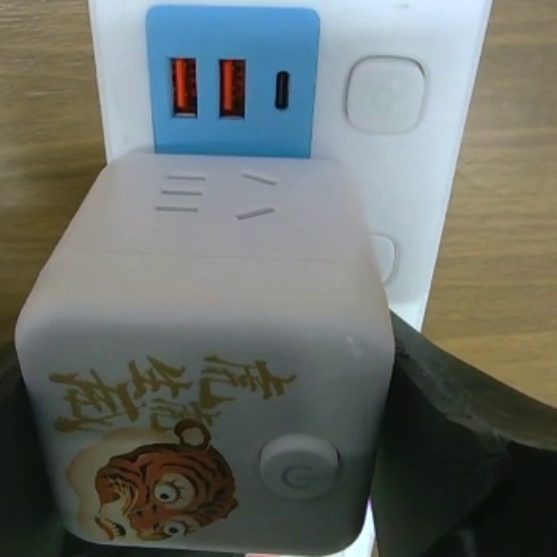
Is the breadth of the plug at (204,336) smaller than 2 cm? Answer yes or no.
no
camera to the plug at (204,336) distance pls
roughly 8.9 cm
